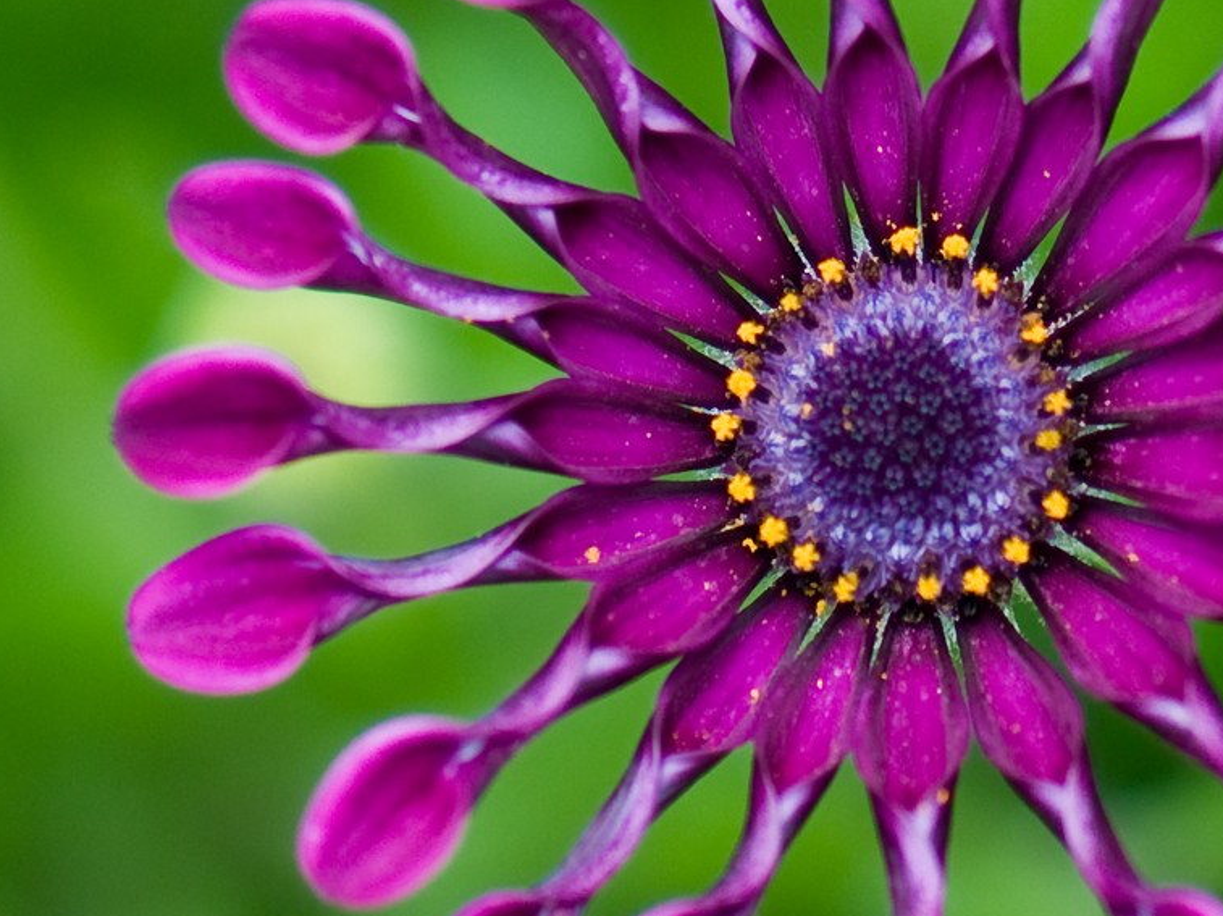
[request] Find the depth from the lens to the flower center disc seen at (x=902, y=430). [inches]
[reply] 9.2
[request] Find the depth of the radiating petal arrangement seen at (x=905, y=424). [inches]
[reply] 9.2
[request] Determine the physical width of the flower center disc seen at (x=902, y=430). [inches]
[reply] 0.5
